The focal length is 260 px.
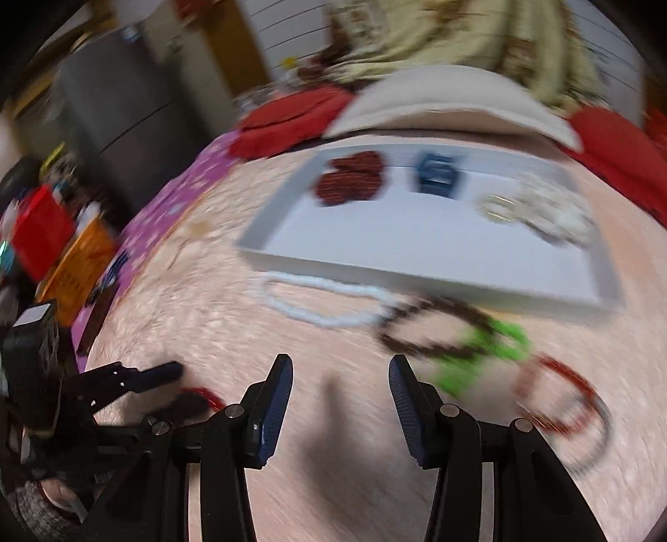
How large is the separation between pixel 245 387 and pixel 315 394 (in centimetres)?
5.6

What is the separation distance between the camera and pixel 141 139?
94.7cm

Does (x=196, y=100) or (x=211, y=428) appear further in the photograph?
(x=196, y=100)

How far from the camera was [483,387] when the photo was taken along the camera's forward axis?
4.94 inches

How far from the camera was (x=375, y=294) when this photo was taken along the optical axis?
0.19 m

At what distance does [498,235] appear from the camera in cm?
19.5

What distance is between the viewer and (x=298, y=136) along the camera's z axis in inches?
17.09

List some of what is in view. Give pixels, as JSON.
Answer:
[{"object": "thin red bracelet", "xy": [555, 392]}, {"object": "grey bangle", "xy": [593, 443]}]

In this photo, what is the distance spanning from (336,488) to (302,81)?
1.08 m

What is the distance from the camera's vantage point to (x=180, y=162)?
124.5cm

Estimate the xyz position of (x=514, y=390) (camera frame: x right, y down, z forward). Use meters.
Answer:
(0.112, 0.070, 0.116)

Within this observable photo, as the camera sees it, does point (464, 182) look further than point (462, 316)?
Yes

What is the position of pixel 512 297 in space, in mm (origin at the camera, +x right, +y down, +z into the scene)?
(115, 14, 136)

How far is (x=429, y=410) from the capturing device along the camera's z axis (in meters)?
0.07

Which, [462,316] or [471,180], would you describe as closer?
[462,316]

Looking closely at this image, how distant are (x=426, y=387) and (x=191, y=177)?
2.564 feet

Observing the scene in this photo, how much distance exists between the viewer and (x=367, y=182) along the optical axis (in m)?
0.27

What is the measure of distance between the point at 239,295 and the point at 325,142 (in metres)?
0.34
